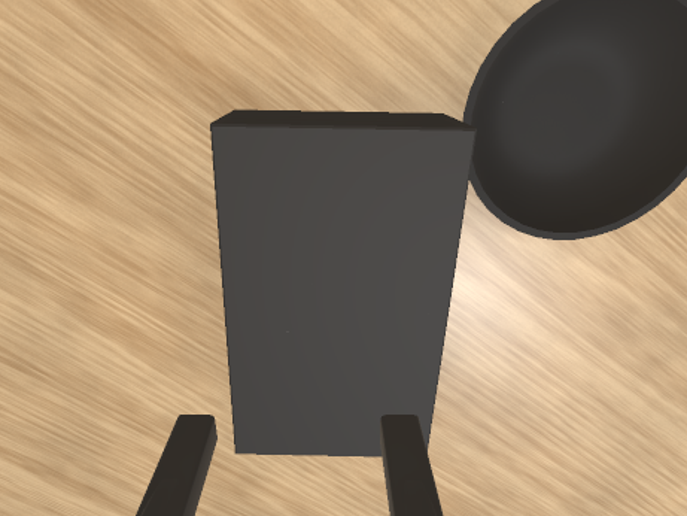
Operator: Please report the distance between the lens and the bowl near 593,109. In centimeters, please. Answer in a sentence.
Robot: The bowl near 593,109 lies at roughly 18.3 centimeters from the camera.
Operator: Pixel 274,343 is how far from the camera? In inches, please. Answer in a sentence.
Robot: Relative to the camera, pixel 274,343 sits at a depth of 6.7 inches.
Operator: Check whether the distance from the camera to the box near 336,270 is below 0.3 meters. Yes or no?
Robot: Yes
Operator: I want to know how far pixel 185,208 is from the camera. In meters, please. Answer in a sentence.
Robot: Along the camera's viewing axis, pixel 185,208 is 0.194 meters out.
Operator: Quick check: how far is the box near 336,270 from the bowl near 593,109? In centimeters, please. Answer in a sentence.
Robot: As the crow flies, the box near 336,270 to the bowl near 593,109 is 12.0 centimeters.
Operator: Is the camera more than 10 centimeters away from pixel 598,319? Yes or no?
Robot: Yes
